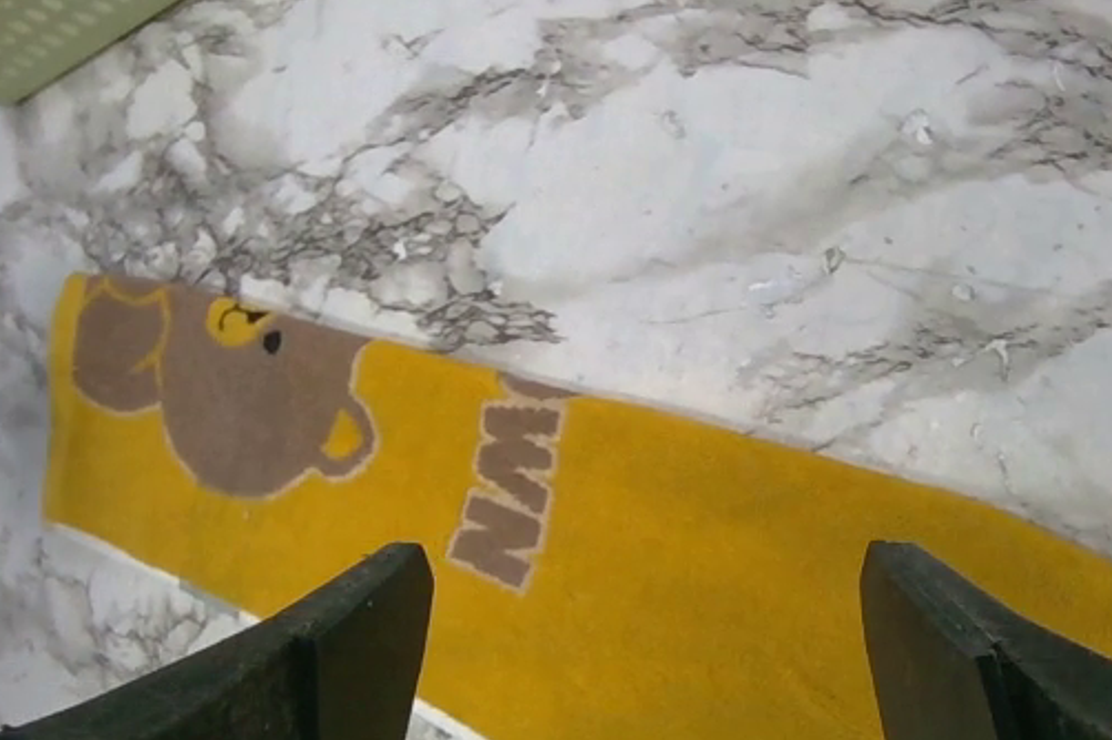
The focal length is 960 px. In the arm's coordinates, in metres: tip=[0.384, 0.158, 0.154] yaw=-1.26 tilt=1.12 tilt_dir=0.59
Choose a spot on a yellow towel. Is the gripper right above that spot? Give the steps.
Yellow towel: at (641, 539)
Spot straight below the gripper: (910, 579)
Gap right in the picture: about -0.087 m
Gap up in the picture: about 0.014 m
Picture right, in the arm's axes = (cos(yaw), sin(yaw)) = (cos(-1.26), sin(-1.26)) = (0.306, -0.952)
Picture up, in the arm's axes = (-sin(yaw), cos(yaw)) = (0.952, 0.306)
Move = gap right * picture right + gap up * picture up = -0.087 * (0.306, -0.952) + 0.014 * (0.952, 0.306) = (-0.013, 0.087) m
Goal = tip + move = (0.384, 0.158) + (-0.013, 0.087) = (0.371, 0.245) m
Distance to move = sqrt((-0.013)^2 + 0.087^2) = 0.088 m
Lined up (within 0.02 m)? 0.088 >= 0.02, so no
